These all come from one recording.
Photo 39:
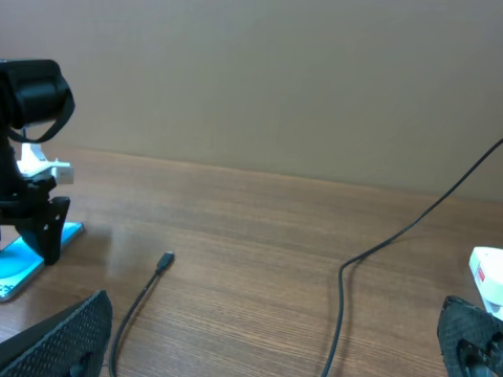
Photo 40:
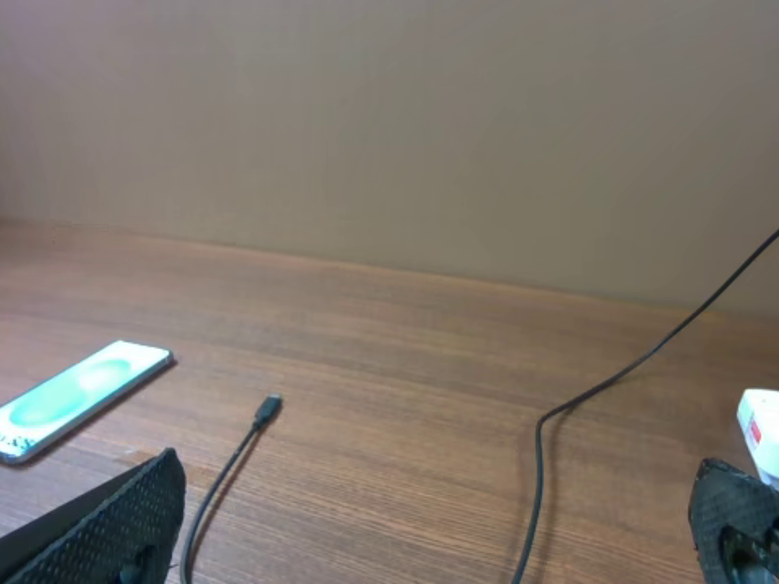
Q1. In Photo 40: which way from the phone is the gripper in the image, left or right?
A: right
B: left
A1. A

